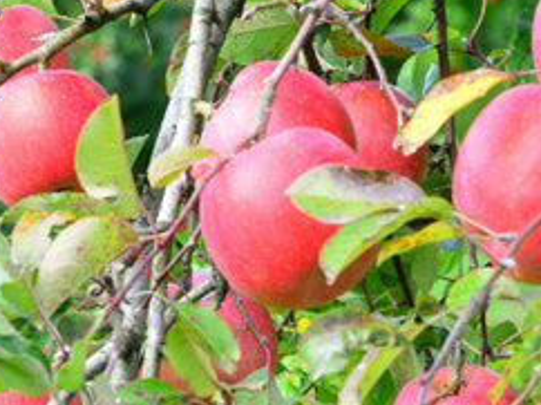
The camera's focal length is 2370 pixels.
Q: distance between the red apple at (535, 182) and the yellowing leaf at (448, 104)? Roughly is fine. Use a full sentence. The distance separating the red apple at (535, 182) and the yellowing leaf at (448, 104) is roughly 53 mm.
